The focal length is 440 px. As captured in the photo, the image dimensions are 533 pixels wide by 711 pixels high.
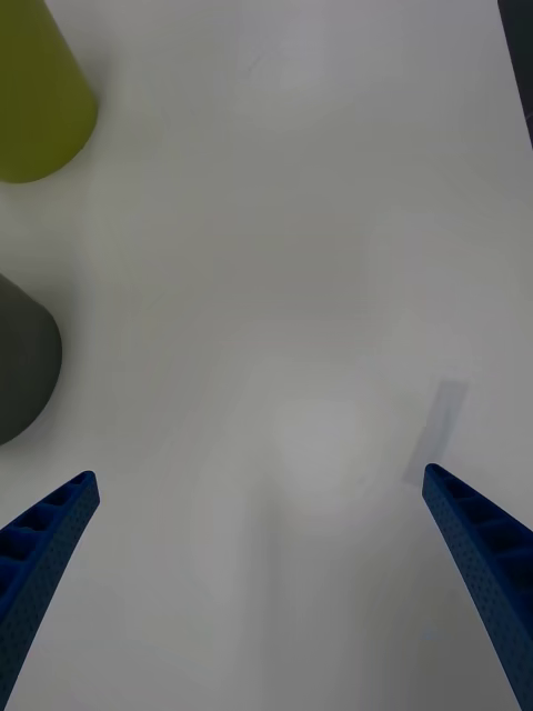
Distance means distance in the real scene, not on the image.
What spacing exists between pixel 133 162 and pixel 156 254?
124 millimetres

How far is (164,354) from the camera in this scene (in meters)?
0.39

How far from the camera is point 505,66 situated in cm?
41.6

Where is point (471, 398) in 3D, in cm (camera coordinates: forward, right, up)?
(32.6, 15.5, -3.0)

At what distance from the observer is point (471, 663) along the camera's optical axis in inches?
10.70

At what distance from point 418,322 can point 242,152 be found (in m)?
0.25

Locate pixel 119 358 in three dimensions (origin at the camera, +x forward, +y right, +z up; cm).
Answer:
(40.0, -13.4, 0.0)

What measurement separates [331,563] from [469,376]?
0.566 ft

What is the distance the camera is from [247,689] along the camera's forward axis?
0.953 ft

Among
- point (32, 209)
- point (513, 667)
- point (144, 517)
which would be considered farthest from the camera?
point (32, 209)

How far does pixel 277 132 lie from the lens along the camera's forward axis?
1.444 ft

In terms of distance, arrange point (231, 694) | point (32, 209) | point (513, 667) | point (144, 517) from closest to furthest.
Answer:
point (513, 667), point (231, 694), point (144, 517), point (32, 209)

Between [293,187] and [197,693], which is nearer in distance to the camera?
[197,693]

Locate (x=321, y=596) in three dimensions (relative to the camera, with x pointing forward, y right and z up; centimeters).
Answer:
(30.2, 3.9, -16.6)

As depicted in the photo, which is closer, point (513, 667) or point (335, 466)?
point (513, 667)

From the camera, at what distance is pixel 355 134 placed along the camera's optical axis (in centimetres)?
42.1

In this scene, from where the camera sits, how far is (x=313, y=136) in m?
0.43

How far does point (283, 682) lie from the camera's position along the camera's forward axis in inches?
11.32

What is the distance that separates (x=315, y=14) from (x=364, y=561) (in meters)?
0.55

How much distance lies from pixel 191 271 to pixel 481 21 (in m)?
0.39

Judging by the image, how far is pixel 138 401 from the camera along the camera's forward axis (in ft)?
1.26

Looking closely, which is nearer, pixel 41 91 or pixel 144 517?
pixel 144 517

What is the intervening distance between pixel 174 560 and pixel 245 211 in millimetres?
313
